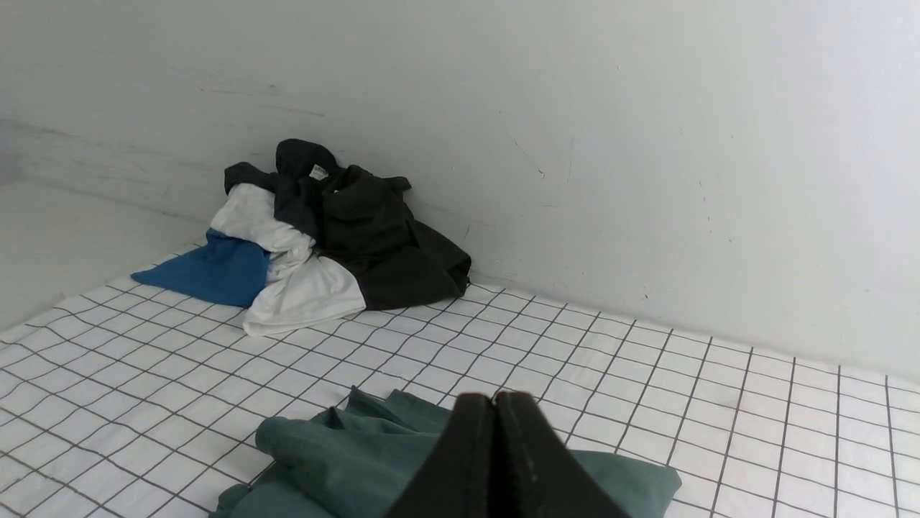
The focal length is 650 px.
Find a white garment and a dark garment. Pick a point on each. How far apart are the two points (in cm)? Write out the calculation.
White garment: at (311, 293), depth ≈ 87.3 cm
Dark garment: at (407, 265), depth ≈ 89.2 cm
Gap in the image plane ≈ 13.2 cm
Depth gap = 89.2 − 87.3 = 1.9 cm
Distance = √(gap in the image plane² + depth gap²) = √(13.2² + 1.9²) = 13.3 cm
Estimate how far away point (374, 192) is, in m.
0.900
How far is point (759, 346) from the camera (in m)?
0.811
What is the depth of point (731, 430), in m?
0.668
